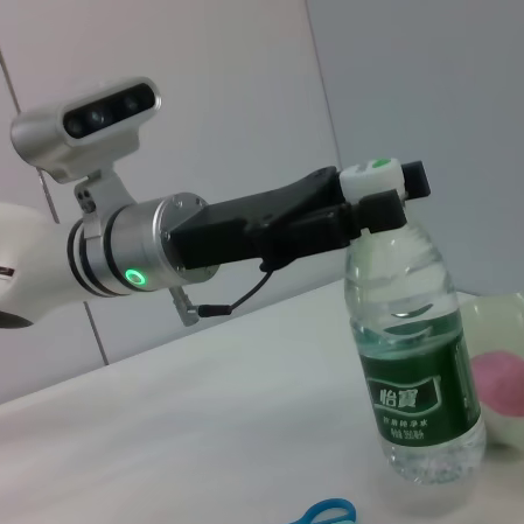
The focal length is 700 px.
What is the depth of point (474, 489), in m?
0.453
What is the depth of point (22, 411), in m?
0.761
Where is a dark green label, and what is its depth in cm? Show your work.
Position in the image: (421, 390)
Endpoints: (371, 397), (470, 372)
Apparent size = sqrt((470 - 371)^2 + (397 - 372)^2) = 102 px
Physical size ≈ 5.7 cm
Depth = focal length * physical size / apparent size = 700 * 5.7 / 102 = 39.1 cm
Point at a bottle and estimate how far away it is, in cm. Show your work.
Position in the image: (400, 294)
Endpoints: (386, 231), (442, 483)
Apparent size = sqrt((442 - 386)^2 + (483 - 231)^2) = 258 px
Physical size ≈ 14.7 cm
Depth = focal length * physical size / apparent size = 700 * 14.7 / 258 = 39.9 cm
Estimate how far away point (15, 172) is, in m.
0.780
